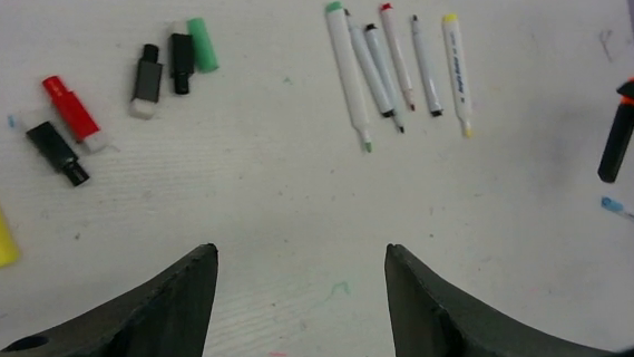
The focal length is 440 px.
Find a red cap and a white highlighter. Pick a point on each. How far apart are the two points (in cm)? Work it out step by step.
Red cap: at (68, 103), depth ≈ 21.2 cm
White highlighter: at (451, 27), depth ≈ 38.7 cm
Gap in the image plane ≈ 25.7 cm
Depth gap = 38.7 − 21.2 = 17.5 cm
Total distance = √(gap in the image plane² + depth gap²) = √(25.7² + 17.5²) = 31.1 cm
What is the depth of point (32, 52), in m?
0.22
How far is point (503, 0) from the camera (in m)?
0.45
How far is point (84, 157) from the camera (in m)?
0.22
